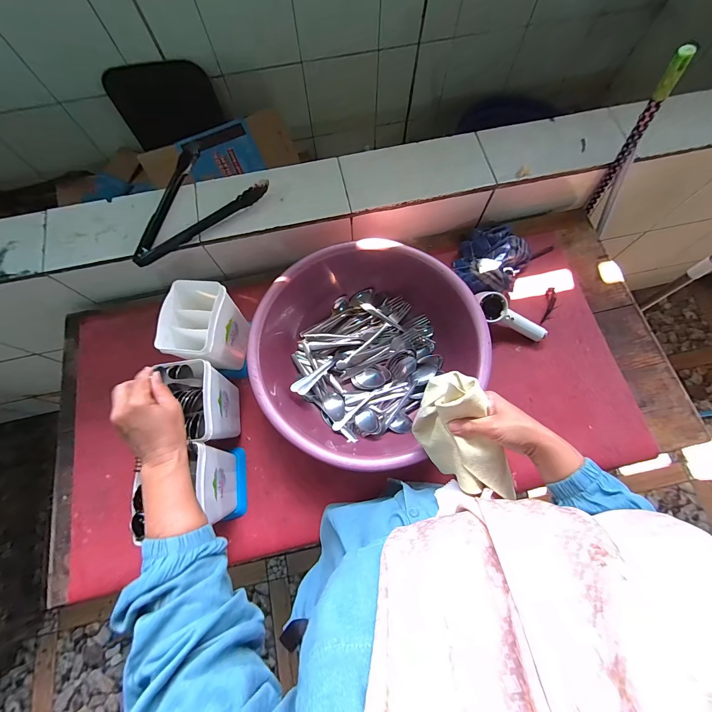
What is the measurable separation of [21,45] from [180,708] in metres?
1.816

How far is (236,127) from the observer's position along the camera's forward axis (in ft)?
3.946

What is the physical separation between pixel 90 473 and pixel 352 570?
1.947ft

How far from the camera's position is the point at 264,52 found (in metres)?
1.170

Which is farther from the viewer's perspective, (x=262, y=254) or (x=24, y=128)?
(x=24, y=128)

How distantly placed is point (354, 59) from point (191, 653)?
1.712m

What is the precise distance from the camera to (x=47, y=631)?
110.7 centimetres

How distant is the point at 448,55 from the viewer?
51.08 inches

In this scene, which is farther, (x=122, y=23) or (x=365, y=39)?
(x=365, y=39)

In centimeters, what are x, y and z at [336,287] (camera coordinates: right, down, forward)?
(-3.9, -14.0, 65.8)

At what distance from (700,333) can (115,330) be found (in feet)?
7.278

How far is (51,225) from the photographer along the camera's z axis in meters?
0.648

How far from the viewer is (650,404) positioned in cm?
62.7

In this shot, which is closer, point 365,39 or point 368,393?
point 368,393

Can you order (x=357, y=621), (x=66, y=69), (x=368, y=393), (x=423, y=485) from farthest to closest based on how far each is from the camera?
1. (x=66, y=69)
2. (x=368, y=393)
3. (x=423, y=485)
4. (x=357, y=621)

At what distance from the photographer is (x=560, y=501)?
0.371m

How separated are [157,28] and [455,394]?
4.976 feet

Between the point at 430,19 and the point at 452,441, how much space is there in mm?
1518

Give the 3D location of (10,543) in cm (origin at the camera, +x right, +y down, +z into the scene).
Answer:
(-130.0, 70.7, 121.0)

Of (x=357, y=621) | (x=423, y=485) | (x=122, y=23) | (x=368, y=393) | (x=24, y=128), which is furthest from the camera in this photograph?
(x=24, y=128)

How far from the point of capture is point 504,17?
1.207 m

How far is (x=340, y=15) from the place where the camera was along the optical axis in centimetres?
111.4

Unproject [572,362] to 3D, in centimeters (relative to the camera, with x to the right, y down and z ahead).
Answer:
(43.9, 1.2, 65.1)
